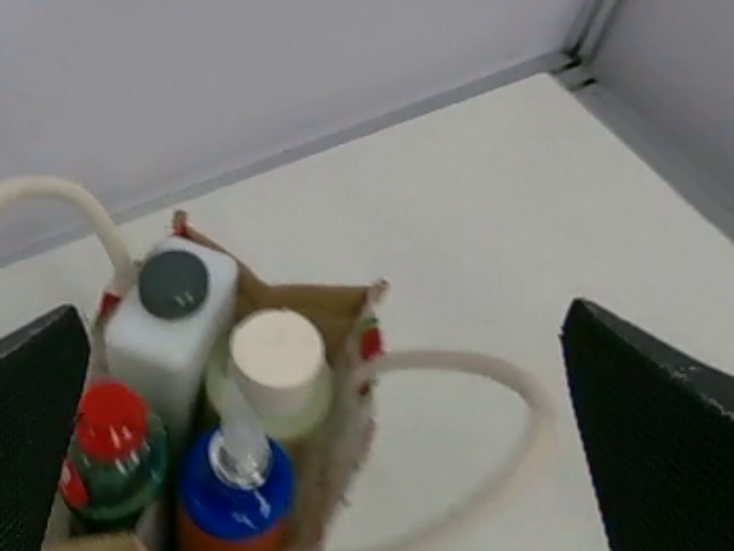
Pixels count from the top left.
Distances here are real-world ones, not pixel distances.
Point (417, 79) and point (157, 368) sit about 47 centimeters from each other.
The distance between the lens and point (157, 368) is 39 centimeters.
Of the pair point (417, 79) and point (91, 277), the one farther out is point (417, 79).
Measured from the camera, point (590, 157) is 79 centimeters away.
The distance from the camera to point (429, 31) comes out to 72 centimeters.
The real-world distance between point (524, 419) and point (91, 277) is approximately 34 centimeters.
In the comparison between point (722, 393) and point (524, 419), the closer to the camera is point (722, 393).
